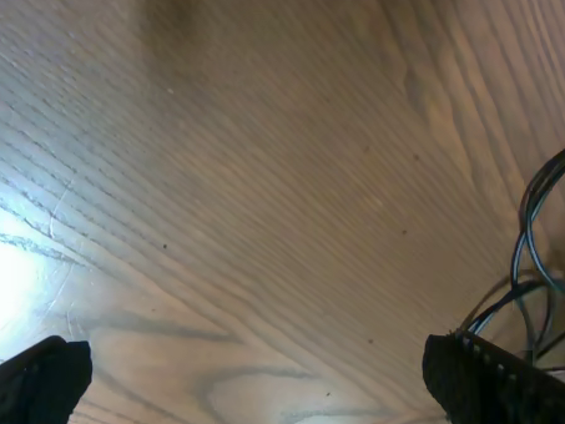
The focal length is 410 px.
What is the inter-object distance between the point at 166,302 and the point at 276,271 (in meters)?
0.069

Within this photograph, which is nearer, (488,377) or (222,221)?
(488,377)

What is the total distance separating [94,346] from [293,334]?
0.425ft

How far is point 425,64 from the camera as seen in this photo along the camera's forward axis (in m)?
0.231

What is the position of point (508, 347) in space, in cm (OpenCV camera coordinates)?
(21.4, 12.9, 39.6)

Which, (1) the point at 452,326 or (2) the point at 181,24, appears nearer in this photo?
(2) the point at 181,24

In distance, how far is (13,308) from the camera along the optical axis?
0.655 ft

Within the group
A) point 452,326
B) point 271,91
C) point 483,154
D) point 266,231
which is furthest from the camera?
point 452,326

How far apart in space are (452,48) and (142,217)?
7.67 inches

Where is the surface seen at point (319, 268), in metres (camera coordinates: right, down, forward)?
(0.024, 0.037, 0.266)

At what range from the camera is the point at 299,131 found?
0.720ft

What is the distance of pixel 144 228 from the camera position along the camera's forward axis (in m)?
0.209

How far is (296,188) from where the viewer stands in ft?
0.767

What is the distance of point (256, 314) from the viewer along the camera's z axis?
262 mm

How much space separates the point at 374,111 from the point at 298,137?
0.155ft

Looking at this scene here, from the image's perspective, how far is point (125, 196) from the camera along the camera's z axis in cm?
19.8

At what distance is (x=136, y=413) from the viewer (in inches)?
10.23

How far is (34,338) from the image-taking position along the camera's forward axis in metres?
0.211

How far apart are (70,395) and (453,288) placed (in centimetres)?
29.8

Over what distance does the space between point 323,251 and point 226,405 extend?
5.34 inches

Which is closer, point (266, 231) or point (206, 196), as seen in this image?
point (206, 196)

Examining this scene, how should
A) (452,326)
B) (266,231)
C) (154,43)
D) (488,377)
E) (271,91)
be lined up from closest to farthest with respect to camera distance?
(488,377) → (154,43) → (271,91) → (266,231) → (452,326)

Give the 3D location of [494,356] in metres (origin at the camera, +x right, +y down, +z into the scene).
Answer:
(0.041, 0.028, 0.081)
